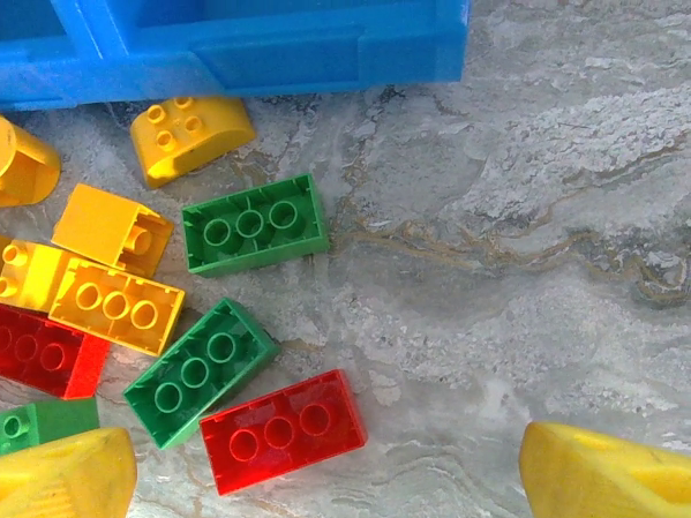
If the yellow brick at <110, 230> tows the larger green brick at <271, 224> behind it, which way is the pair heading in the image, left or right?
Left.
A robot computes the horizontal offset from the yellow brick at <110, 230> to the larger green brick at <271, 224> in image pixels, with x increasing rightward. Is that offset positive or negative?
Positive.
